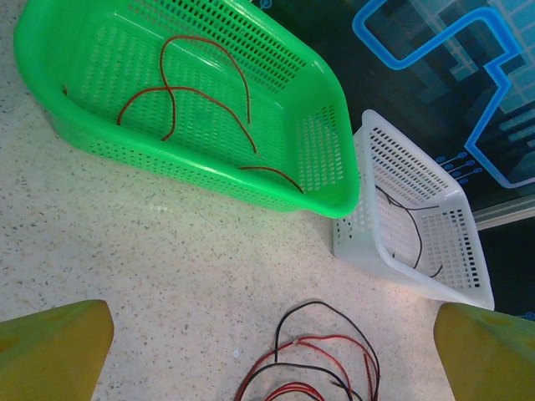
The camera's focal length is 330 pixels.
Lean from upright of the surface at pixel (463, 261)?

Around 14°

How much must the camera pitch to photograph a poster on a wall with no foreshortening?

Around 45°

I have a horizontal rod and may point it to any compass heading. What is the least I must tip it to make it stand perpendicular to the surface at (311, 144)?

Around 14°

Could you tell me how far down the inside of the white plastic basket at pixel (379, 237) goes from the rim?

Around 99 mm

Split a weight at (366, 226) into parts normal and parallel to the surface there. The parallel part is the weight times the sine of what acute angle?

Around 66°

